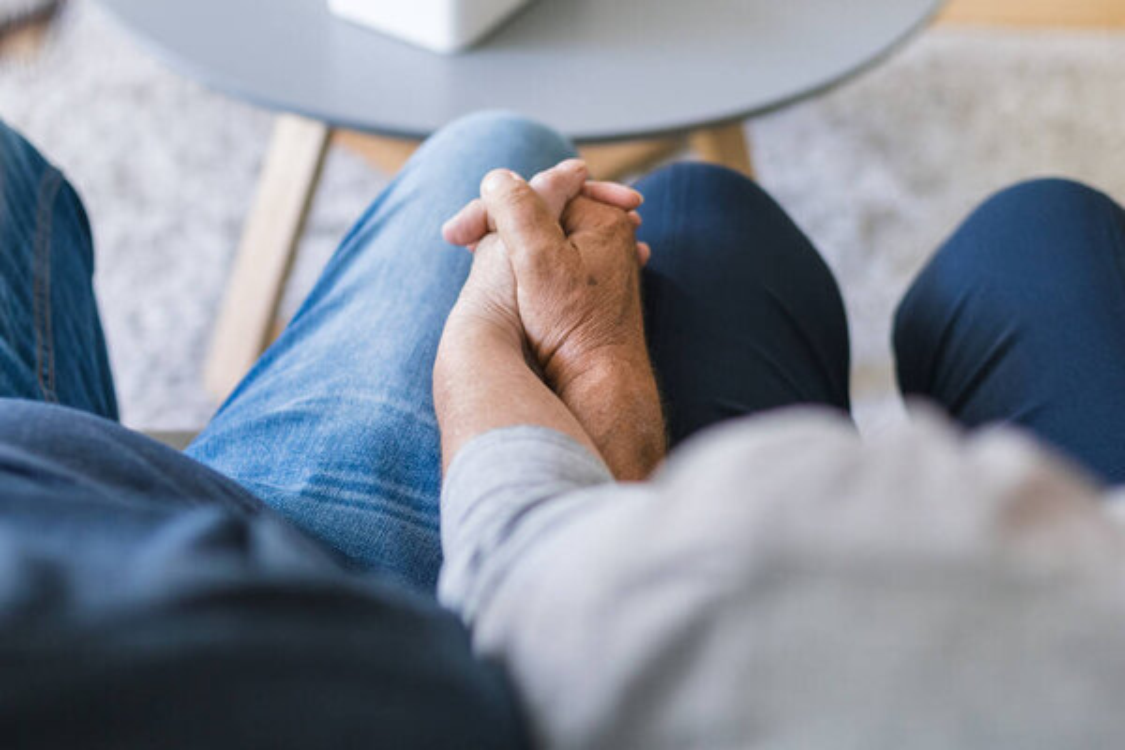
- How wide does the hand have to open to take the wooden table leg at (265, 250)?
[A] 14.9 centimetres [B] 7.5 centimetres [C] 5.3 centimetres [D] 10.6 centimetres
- [C]
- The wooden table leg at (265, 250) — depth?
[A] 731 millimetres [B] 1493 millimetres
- [B]
